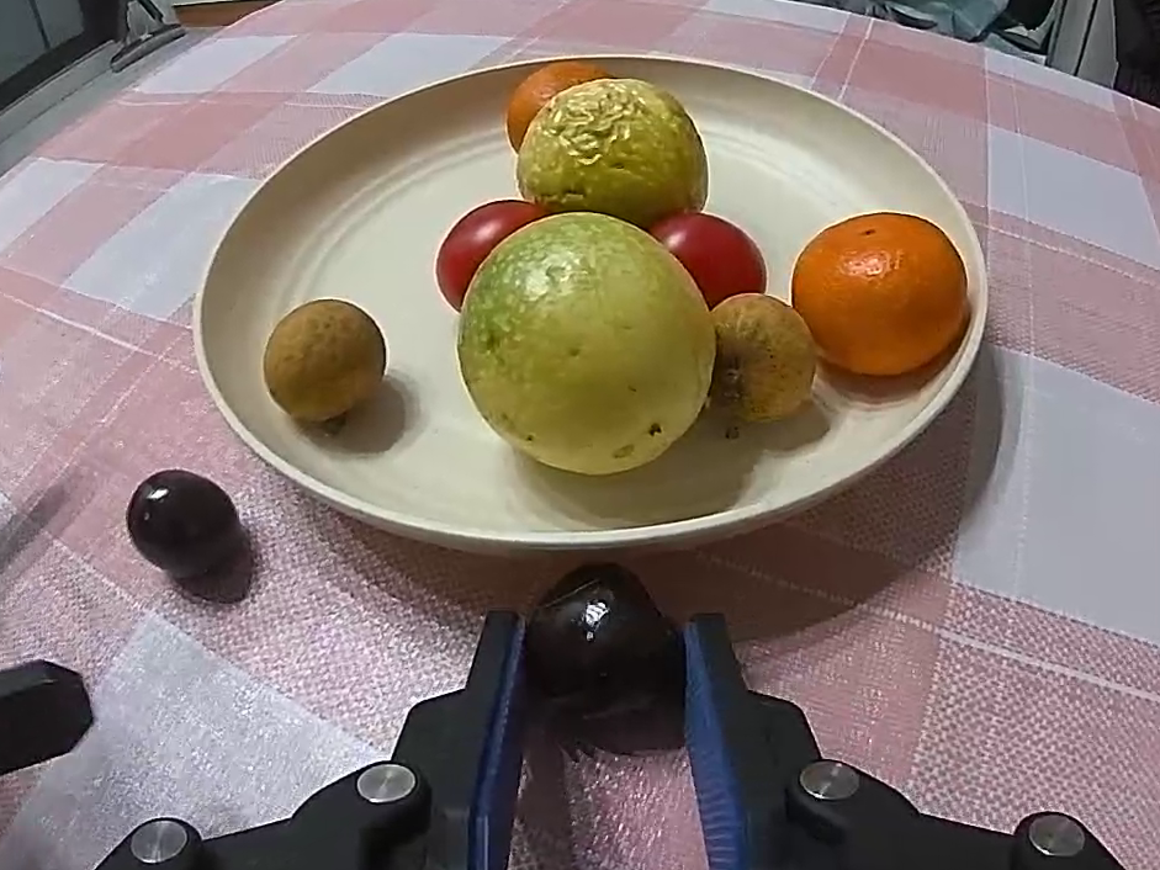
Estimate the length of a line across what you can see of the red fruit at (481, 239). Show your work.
Physical size ~ 2.7 cm
Edges: (439, 286), (518, 200)
Size in pixels = sqrt((518 - 439)**2 + (286 - 200)**2) = 117 px
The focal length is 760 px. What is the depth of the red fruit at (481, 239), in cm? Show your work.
Depth = focal length * physical size / size in pixels = 760 * 2.7 / 117 = 17.5 cm
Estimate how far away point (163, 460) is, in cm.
16.9
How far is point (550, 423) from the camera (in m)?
0.125
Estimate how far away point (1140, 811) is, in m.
0.101
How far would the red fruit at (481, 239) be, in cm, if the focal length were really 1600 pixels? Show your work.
Depth = focal length * physical size / size in pixels = 1600 * 2.7 / 117 = 36.9 cm
